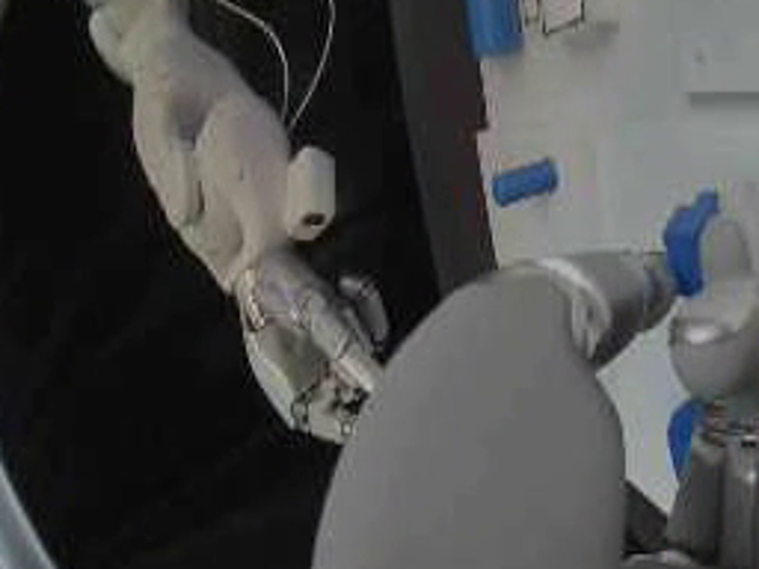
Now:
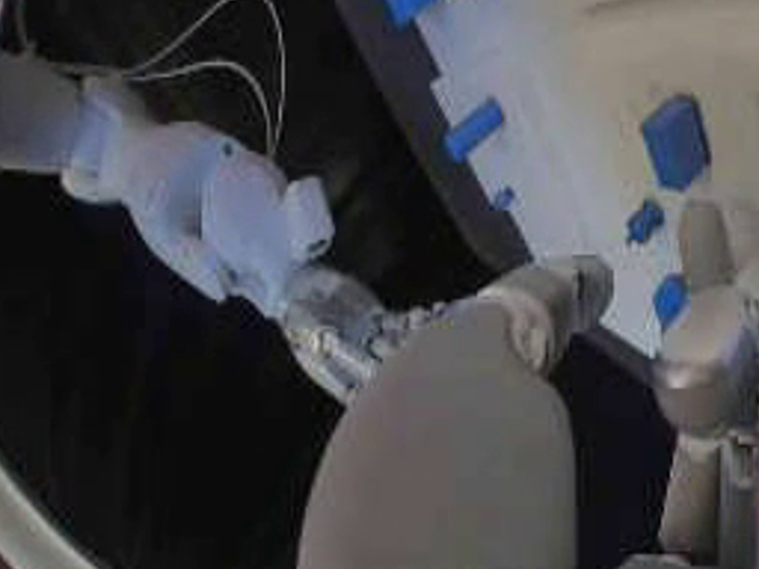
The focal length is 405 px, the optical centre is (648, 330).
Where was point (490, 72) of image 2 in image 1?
[556, 134]
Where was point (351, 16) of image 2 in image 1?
[405, 43]
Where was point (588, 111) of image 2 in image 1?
[659, 200]
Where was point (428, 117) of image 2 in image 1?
[454, 170]
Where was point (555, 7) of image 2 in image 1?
[657, 87]
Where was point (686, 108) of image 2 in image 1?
out of view
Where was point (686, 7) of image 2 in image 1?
out of view
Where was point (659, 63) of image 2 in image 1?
out of view
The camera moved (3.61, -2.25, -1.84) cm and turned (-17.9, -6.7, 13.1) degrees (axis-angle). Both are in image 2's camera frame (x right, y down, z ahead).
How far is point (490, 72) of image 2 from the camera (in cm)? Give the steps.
Same point in image 1: (556, 134)
Lens distortion: too large to triangulate
Depth by eye: about 21.5 cm
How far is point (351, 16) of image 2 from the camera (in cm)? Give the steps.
Same point in image 1: (405, 43)
Lens distortion: too large to triangulate
Depth by eye: about 37.3 cm
